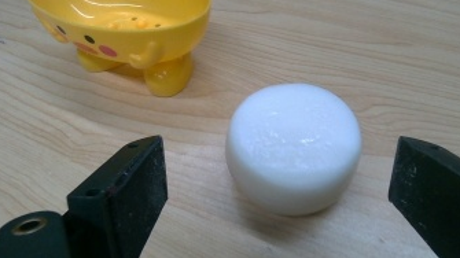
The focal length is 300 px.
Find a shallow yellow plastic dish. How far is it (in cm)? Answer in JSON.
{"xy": [131, 21], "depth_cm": 21.0}
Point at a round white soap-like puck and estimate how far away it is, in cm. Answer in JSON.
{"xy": [293, 143], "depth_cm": 13.4}
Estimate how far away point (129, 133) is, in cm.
18.4
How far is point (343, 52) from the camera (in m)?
0.220
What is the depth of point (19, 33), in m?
0.244
